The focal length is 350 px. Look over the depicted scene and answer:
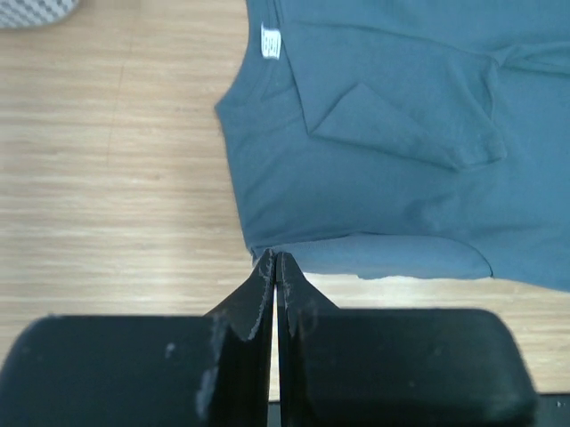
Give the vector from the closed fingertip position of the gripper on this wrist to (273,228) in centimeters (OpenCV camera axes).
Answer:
(-0.9, -0.6, 19.9)

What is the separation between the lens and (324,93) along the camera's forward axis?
1.168ft

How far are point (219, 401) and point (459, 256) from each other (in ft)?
1.17

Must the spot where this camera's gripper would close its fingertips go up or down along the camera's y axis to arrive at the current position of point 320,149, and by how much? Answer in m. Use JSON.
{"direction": "up", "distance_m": 0.085}

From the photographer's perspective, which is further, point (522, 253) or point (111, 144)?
point (522, 253)

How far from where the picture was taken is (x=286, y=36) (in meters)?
0.35

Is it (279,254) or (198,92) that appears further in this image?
(198,92)

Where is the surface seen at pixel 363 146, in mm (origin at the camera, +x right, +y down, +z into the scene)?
(80, -71, 358)

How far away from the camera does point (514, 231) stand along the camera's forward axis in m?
0.36

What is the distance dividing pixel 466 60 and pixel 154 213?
1.178 feet

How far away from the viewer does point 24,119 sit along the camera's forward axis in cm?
33.4

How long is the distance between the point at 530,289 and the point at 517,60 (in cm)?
24.5

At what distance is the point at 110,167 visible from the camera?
339 millimetres

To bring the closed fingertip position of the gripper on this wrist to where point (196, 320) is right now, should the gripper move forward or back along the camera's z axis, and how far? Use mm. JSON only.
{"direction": "back", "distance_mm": 116}

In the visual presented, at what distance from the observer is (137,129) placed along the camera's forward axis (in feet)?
1.12

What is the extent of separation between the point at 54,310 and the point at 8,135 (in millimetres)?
174

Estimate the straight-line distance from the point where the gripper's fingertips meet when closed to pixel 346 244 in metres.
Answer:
0.20

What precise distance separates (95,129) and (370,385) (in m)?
0.38

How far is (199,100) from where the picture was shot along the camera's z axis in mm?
348

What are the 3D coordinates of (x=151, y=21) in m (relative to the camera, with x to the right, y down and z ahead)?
(-0.134, -0.193, 0.345)

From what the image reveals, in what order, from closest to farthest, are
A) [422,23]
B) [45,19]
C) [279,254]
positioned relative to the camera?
[279,254] → [45,19] → [422,23]

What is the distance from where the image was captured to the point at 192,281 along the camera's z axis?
343 mm

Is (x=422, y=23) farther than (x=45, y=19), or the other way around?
(x=422, y=23)

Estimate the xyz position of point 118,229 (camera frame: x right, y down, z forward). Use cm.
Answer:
(-16.3, 1.4, 33.8)

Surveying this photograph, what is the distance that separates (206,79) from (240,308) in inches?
12.42

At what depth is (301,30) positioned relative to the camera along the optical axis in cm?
35.5

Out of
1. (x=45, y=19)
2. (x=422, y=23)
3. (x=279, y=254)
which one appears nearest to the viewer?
(x=279, y=254)
